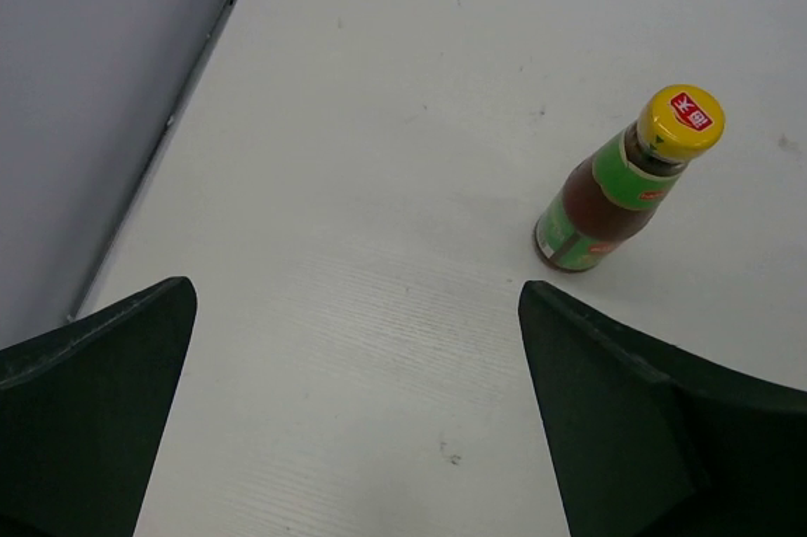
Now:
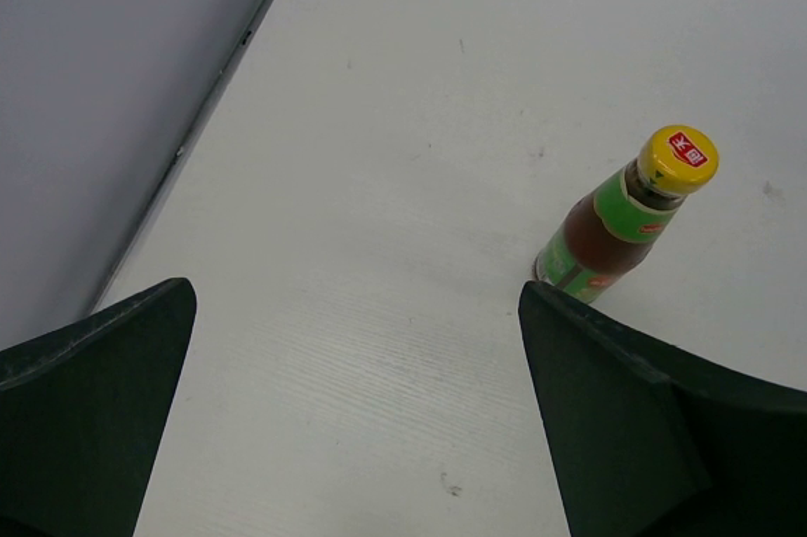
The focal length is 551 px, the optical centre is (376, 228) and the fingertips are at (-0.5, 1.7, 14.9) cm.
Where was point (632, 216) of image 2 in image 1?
[632, 183]
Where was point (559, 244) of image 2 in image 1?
[558, 211]
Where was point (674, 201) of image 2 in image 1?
[676, 166]
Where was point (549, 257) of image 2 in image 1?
[548, 223]
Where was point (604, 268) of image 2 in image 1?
[604, 235]
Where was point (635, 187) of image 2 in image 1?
[634, 152]
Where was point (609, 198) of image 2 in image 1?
[608, 164]
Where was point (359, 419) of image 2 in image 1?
[358, 391]
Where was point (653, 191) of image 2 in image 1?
[654, 157]
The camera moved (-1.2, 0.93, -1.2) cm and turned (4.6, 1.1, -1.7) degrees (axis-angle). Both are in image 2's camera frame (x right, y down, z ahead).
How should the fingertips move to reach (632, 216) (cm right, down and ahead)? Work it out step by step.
Match in image 1: (632, 183)
Lens distortion: small
With the camera's turn undone = (632, 183) rotated by (-4.6, -1.1, 1.7) degrees = (619, 235)
Disparity in y = 235 - 216 = 19 px
Pixels from centre = 235 - 228 = 7 px
Depth = (focal length * move down - pixels from centre * move ahead) / disparity = (551 * 0.93 - 7 * (-1.2)) / 19 = (512.43 - (-8.4)) / 19 = 520.83 / 19 = 27.4 cm
Right of the camera = (x - centre x) * depth / focal length = (632 - 376) * 27.4 / 551 = 12.7 cm
Down from the camera = (y - centre y) * depth / focal length = (216 - 228) * 27.4 / 551 = -0.6 cm
From the fingertips = (right, down, depth) - fingertips = (12.7, -0.6, 27.4) - (-0.5, 1.7, 14.9) = (13.2, -2.3, 12.5) cm
Would closing now pinch that exact spot? no
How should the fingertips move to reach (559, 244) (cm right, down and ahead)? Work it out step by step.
Match in image 1: (558, 211)
Lens distortion: small
With the camera's turn undone = (558, 211) rotated by (-4.6, -1.1, 1.7) degrees = (546, 260)
Disparity in y = 260 - 244 = 16 px
Pixels from centre = 260 - 228 = 32 px
Depth = (focal length * move down - pixels from centre * move ahead) / disparity = (551 * 0.93 - 32 * (-1.2)) / 16 = (512.43 - (-38.4)) / 16 = 550.83 / 16 = 34.4 cm
Right of the camera = (x - centre x) * depth / focal length = (559 - 376) * 34.4 / 551 = 11.4 cm
Down from the camera = (y - centre y) * depth / focal length = (244 - 228) * 34.4 / 551 = 1.0 cm
From the fingertips = (right, down, depth) - fingertips = (11.4, 1.0, 34.4) - (-0.5, 1.7, 14.9) = (11.9, -0.7, 19.5) cm
Would closing now pinch that exact spot? no
